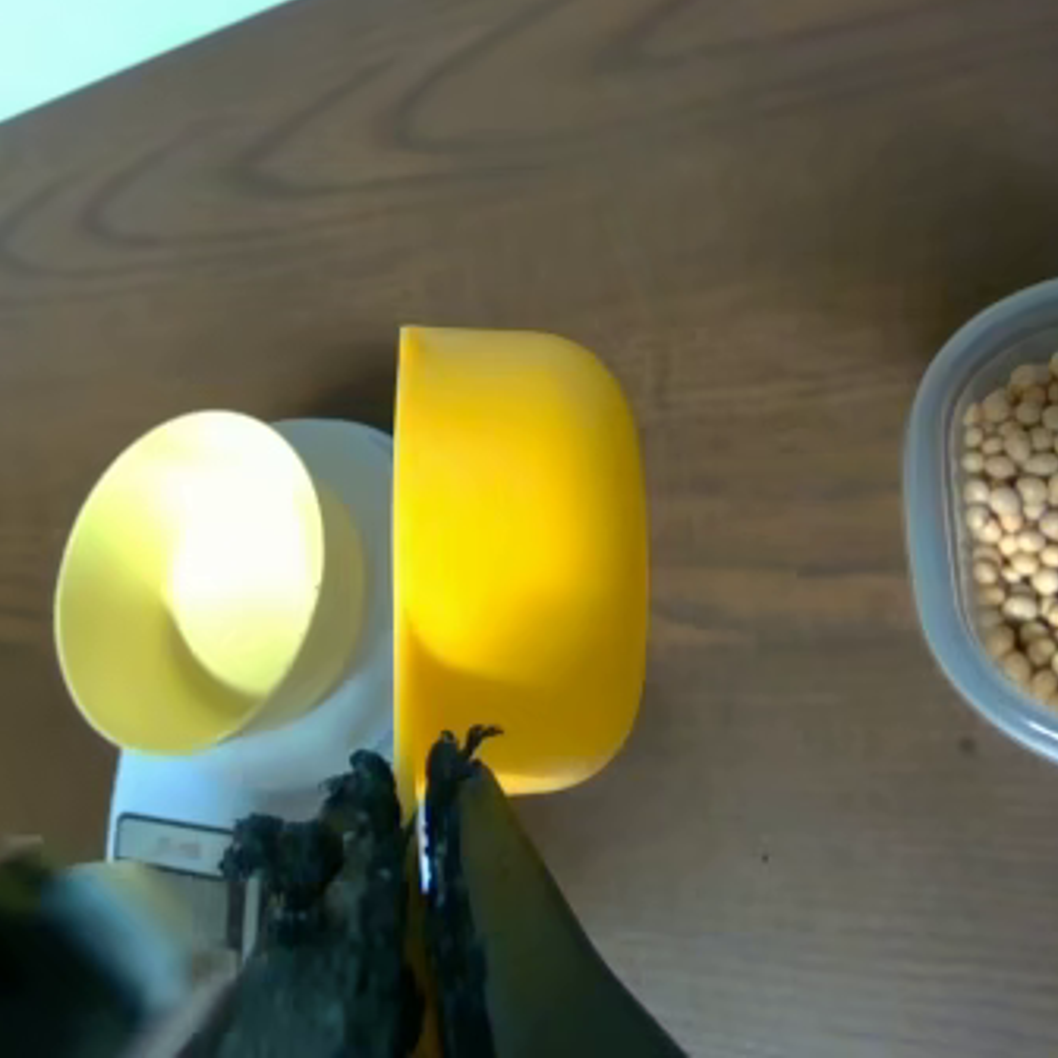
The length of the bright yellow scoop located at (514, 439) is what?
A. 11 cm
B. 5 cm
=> B. 5 cm
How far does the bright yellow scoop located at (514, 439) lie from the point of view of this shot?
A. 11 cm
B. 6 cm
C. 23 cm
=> A. 11 cm
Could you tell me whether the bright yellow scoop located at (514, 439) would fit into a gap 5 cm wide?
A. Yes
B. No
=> A. Yes
